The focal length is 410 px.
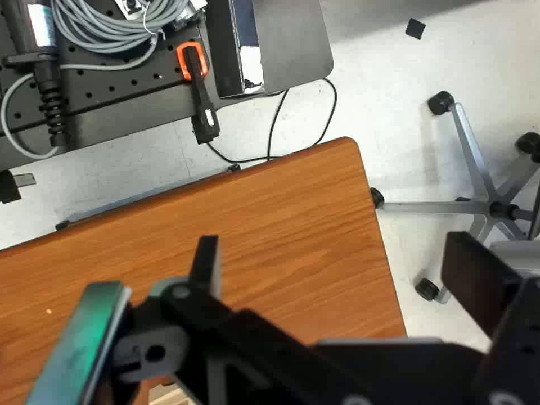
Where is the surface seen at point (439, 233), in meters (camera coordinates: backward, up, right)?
(-1.434, -0.108, 0.584)

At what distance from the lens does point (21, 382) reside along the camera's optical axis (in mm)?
462

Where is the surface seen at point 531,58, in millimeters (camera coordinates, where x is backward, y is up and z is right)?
(-1428, 493, 894)

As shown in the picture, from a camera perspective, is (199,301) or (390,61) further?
(390,61)

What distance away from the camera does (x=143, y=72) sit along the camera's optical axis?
0.453 meters

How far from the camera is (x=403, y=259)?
4.653 feet

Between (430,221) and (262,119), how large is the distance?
67.6 cm

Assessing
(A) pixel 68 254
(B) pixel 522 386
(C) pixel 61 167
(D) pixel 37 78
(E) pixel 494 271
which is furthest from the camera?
(C) pixel 61 167

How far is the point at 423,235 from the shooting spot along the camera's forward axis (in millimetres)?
1422

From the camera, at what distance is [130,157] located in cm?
116.7

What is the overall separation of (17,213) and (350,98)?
3.366 feet

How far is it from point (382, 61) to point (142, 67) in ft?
3.392

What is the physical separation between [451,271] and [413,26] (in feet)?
4.452

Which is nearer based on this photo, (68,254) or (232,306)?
(68,254)

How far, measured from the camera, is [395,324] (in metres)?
0.561

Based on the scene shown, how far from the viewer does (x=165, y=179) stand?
119.6 centimetres

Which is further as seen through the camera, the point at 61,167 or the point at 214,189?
the point at 61,167

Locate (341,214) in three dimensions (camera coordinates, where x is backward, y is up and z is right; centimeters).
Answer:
(-52.2, -1.5, 9.0)

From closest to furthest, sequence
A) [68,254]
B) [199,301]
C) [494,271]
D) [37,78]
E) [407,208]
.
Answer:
1. [199,301]
2. [494,271]
3. [37,78]
4. [68,254]
5. [407,208]

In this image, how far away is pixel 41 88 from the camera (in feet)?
1.363

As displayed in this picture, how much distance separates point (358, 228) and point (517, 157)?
1204 millimetres

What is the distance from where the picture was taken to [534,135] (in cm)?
139.8

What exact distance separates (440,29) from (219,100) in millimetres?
1140
